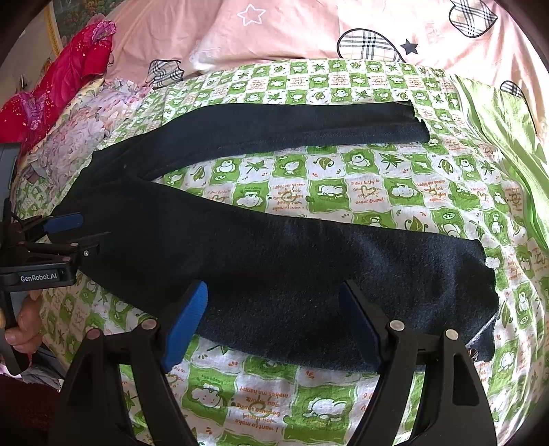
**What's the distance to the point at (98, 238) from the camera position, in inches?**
I'd estimate 5.5 in.

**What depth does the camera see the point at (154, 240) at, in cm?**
Close to 20.3 cm.

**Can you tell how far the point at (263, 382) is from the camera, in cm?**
About 11.7 cm.

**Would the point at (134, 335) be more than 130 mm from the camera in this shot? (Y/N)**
N

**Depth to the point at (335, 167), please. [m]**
It's 0.225 m away.

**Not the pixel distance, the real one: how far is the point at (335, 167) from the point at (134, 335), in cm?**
The distance is about 23.3 cm.

